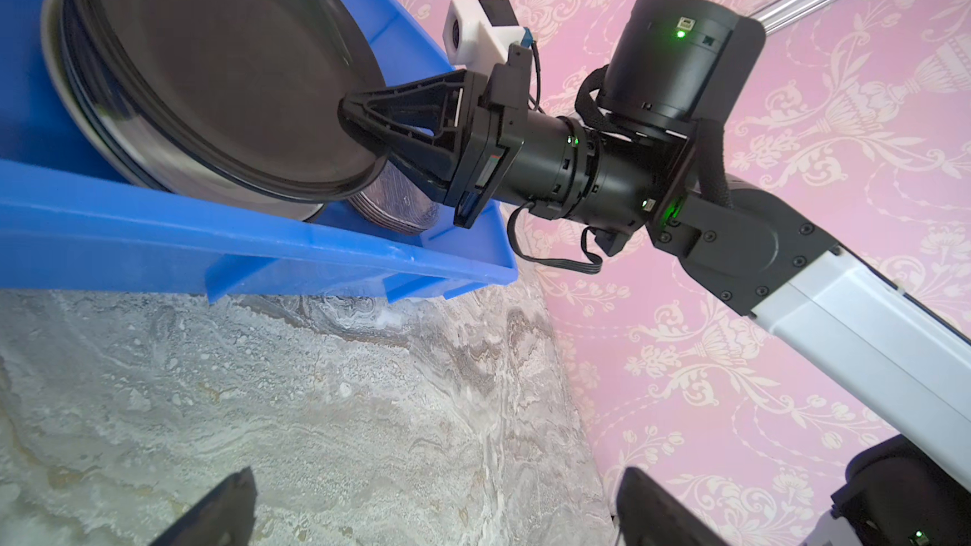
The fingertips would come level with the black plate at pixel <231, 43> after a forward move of 6 inches.
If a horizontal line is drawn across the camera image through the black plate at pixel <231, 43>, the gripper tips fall below it.
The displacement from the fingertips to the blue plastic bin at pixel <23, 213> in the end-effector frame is 4 inches to the left, 2 inches up and 1 inch forward.
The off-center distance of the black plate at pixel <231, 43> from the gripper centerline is 4 inches to the left.
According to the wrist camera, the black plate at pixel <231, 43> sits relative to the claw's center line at 4 inches up.
